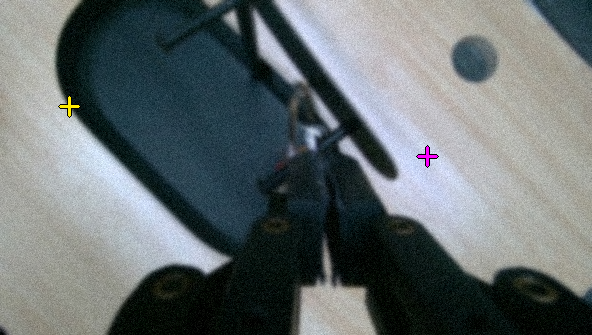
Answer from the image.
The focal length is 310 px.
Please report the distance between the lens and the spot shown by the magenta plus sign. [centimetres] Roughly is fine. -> 31
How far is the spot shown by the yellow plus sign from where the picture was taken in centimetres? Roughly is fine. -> 30
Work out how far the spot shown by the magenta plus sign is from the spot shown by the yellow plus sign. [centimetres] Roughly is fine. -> 36
